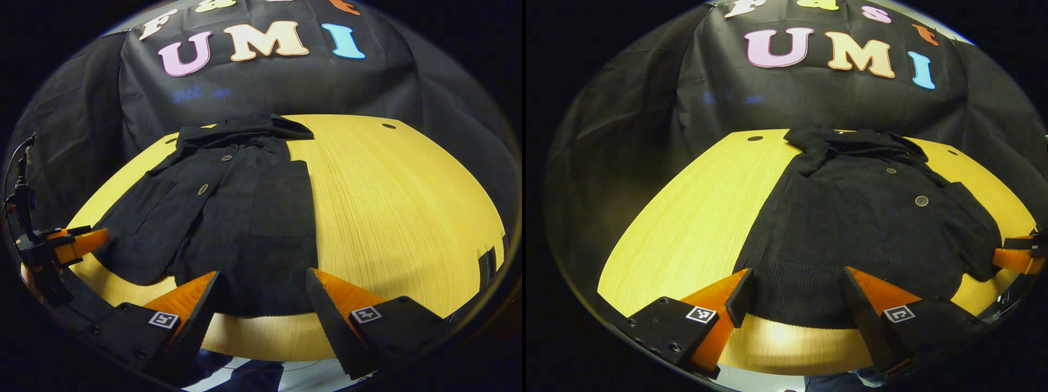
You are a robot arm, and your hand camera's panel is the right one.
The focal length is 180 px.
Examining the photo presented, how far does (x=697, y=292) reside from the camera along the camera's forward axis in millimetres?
87

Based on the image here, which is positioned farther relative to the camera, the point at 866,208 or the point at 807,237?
the point at 866,208

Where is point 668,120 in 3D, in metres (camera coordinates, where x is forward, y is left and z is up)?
(0.569, 0.543, 0.383)

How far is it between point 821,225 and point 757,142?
37.9 centimetres

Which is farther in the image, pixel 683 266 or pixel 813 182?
pixel 813 182

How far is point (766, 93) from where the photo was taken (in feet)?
2.02

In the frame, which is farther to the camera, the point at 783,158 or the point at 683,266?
the point at 783,158

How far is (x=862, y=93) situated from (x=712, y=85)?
0.70 meters

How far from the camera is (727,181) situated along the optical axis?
0.30 meters

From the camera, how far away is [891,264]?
0.436 ft

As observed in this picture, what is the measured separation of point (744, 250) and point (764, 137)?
437mm

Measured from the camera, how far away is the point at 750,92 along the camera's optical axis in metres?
0.61

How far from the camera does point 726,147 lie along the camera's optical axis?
46.7 cm

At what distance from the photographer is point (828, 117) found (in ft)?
2.21

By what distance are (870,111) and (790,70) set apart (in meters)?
0.41

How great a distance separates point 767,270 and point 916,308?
0.13 m

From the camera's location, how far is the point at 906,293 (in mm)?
74

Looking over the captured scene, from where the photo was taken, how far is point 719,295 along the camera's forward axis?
0.09 meters

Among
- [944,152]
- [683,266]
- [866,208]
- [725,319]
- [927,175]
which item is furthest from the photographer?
[944,152]

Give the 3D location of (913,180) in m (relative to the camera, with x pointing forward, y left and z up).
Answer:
(0.240, -0.220, 0.033)

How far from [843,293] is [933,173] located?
0.985 ft

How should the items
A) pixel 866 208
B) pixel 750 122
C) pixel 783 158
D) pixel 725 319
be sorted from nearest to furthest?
pixel 725 319 < pixel 866 208 < pixel 783 158 < pixel 750 122

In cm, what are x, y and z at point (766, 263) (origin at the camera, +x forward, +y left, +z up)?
(15.1, 2.0, -7.2)
